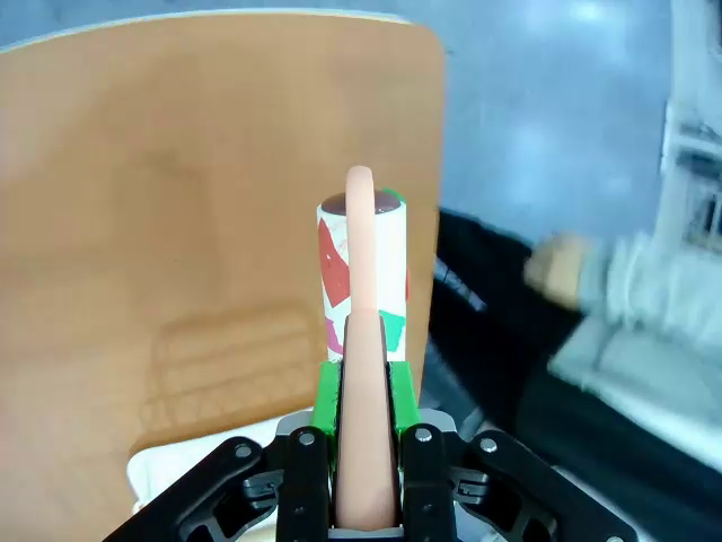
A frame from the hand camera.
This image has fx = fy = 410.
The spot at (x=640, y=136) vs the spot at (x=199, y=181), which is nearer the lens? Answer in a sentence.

The nearer to the camera, of the spot at (x=640, y=136) and the spot at (x=199, y=181), is the spot at (x=199, y=181).

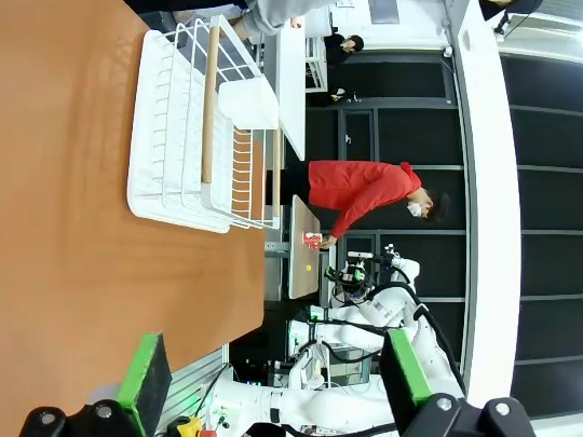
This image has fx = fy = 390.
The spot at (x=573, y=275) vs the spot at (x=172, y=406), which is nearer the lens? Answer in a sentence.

The nearer to the camera, of the spot at (x=573, y=275) and the spot at (x=172, y=406), is the spot at (x=172, y=406).

